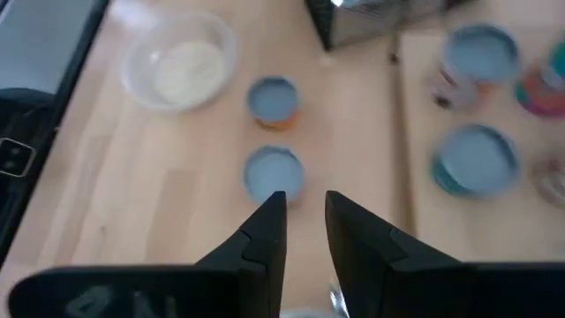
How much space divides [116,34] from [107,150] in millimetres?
210

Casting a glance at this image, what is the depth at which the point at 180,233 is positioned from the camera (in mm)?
340

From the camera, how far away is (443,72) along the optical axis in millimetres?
273

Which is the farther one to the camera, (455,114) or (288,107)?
(288,107)

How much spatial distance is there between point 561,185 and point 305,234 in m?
0.235

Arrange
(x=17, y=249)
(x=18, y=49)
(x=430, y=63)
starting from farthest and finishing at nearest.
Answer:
(x=18, y=49) → (x=17, y=249) → (x=430, y=63)

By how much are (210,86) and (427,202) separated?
30.4 cm

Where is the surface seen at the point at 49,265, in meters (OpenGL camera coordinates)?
(-0.282, -0.131, -0.348)

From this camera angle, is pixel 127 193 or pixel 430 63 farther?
pixel 127 193

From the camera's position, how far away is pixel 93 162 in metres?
0.392

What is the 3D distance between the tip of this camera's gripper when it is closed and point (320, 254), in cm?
22.2

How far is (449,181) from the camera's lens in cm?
26.0

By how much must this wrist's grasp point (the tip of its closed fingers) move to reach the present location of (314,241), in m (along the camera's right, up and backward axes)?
(0.027, -0.073, -0.208)

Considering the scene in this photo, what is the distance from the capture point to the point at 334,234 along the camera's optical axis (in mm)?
95

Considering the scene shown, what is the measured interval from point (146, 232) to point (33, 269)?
0.486ft

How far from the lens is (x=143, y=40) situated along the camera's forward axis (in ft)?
1.282

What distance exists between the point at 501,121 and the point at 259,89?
26.9 cm

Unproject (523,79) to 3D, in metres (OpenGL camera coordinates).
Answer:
(0.245, 0.080, -0.287)

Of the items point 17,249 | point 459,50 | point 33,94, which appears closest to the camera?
point 459,50

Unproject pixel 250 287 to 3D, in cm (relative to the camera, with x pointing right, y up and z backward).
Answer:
(-0.4, -1.7, -3.8)

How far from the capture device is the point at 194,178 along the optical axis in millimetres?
363

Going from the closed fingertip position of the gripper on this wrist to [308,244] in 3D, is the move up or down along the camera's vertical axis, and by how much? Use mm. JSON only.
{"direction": "down", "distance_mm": 76}

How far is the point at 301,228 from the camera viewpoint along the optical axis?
32.4 cm

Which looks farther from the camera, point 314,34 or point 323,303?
point 314,34

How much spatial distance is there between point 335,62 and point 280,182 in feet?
0.665

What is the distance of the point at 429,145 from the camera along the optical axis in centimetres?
29.3

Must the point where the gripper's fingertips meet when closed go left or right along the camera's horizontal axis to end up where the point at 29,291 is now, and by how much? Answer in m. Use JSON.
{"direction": "left", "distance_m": 0.040}
